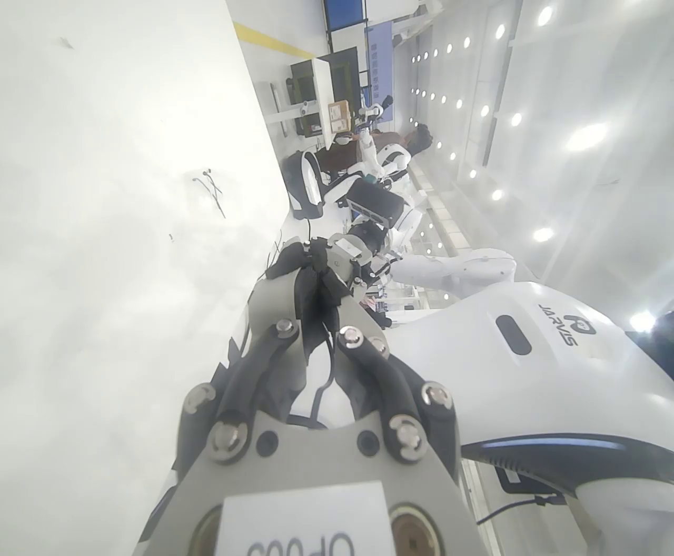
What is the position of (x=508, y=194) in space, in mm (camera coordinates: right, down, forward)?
(3520, -1566, 4479)

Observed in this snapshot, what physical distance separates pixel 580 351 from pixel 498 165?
5753mm

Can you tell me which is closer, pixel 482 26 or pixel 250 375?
pixel 250 375

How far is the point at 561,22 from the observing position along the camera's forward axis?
337.7 cm

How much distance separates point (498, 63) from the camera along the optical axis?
4.286 meters

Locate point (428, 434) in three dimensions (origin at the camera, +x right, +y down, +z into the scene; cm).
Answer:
(2.8, 4.3, 6.4)

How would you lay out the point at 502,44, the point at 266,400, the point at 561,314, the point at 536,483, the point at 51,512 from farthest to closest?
the point at 502,44
the point at 536,483
the point at 561,314
the point at 51,512
the point at 266,400

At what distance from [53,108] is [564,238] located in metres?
5.364

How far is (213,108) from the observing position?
457 mm

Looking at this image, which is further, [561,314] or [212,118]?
[212,118]

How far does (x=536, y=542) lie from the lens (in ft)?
8.989

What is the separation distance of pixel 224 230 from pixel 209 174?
0.337ft

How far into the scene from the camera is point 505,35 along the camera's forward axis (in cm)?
408.4

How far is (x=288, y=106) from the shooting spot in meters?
2.720

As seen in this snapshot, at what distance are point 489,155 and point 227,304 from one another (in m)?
6.091

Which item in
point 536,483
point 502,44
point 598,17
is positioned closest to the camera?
point 536,483

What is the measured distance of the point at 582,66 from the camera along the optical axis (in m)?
3.219

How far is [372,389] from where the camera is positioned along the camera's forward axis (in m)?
0.077

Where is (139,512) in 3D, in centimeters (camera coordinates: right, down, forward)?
(-21.2, 27.2, 27.0)

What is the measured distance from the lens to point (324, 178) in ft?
9.127

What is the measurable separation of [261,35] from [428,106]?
204.03 inches

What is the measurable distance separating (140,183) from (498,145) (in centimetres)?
605.2
